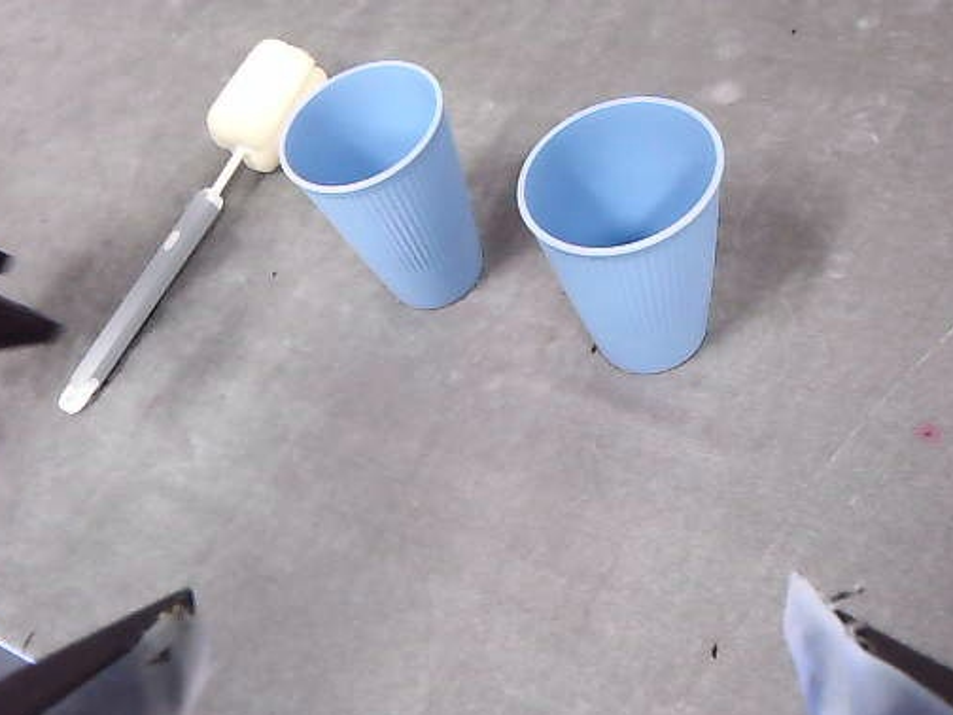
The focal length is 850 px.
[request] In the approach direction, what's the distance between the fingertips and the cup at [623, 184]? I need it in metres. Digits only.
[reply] 0.290
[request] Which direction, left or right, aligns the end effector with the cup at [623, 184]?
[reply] right
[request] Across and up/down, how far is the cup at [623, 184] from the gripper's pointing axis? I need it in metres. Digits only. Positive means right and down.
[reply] (0.055, -0.045)
